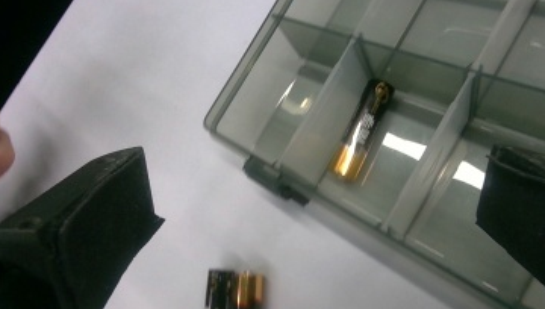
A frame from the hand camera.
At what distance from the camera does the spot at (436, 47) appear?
16.0 centimetres
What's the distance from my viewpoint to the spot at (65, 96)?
30.8 centimetres
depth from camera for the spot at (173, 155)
22.2 centimetres
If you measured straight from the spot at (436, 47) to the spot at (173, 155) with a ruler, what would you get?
16.8 centimetres
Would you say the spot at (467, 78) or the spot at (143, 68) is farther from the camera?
the spot at (143, 68)
